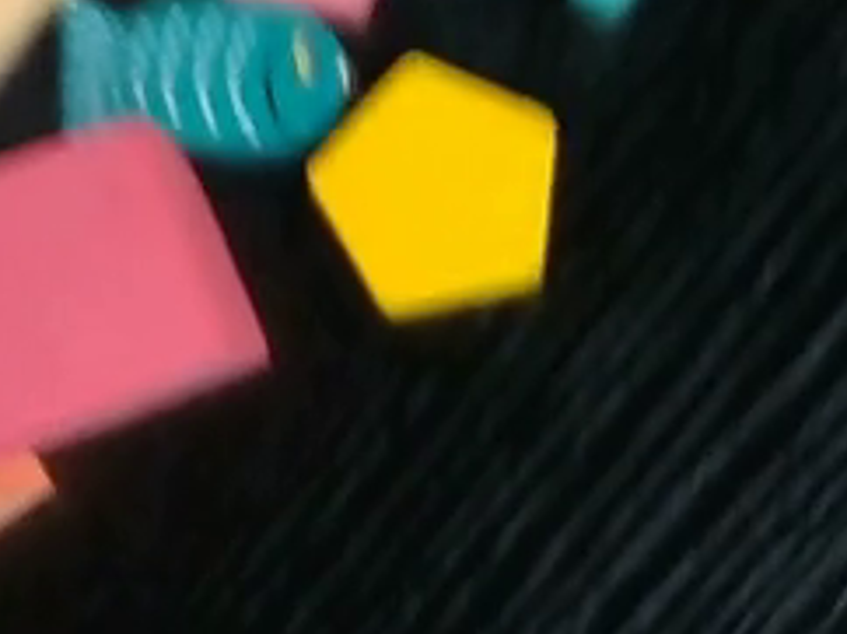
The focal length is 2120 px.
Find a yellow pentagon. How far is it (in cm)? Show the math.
Pixel: (442, 183)
Endpoints: (432, 57), (432, 317)
Apparent span = 317 - 57 = 260 px
Actual span ≈ 3.7 cm
Depth = focal length × actual span / apparent span = 2120 × 3.7 / 260 = 30.2 cm
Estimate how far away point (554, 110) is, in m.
0.305
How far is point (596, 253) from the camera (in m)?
0.303
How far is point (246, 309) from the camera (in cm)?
28.8
